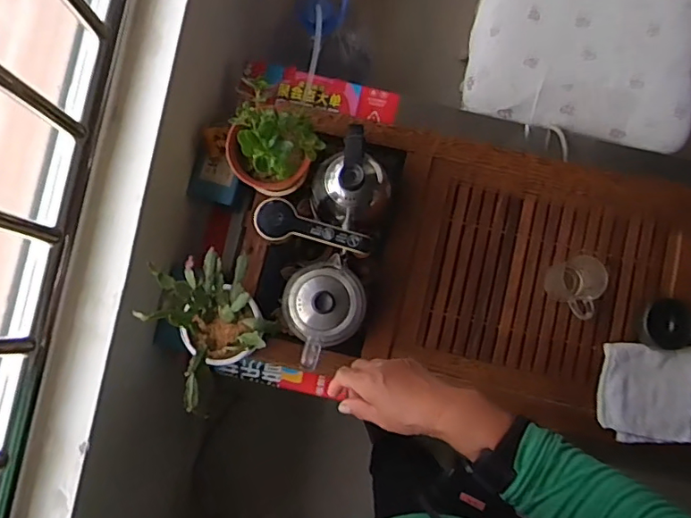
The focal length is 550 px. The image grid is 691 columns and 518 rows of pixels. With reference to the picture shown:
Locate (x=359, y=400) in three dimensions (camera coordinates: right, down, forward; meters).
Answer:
(0.015, 0.150, 0.578)

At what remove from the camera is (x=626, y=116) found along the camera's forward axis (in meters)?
1.07

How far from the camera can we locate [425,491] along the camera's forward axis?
918mm

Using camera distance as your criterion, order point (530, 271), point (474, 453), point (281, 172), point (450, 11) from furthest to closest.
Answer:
point (450, 11) > point (530, 271) > point (281, 172) > point (474, 453)

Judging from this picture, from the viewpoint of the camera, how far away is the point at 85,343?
0.77 meters

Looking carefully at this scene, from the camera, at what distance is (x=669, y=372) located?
0.91 m

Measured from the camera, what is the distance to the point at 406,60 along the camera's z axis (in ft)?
6.51

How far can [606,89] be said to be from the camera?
3.410ft

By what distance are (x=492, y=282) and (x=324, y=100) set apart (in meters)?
0.47

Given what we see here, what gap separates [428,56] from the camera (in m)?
1.95

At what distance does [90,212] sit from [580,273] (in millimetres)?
771

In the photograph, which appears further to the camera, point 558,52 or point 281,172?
point 558,52

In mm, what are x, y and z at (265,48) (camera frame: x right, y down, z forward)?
(-174, -460, 1195)

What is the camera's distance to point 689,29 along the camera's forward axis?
1.04 metres

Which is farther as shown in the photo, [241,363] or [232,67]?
[232,67]

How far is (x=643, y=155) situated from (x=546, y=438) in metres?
0.77

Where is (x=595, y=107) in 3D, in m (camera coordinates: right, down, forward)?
(0.483, -0.292, 1.053)

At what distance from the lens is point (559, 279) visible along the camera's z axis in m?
0.93

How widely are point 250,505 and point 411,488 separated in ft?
1.87

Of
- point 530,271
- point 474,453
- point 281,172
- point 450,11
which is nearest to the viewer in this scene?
point 474,453

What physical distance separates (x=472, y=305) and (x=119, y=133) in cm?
62.8

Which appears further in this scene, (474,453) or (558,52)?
(558,52)

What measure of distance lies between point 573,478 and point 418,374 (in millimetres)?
165
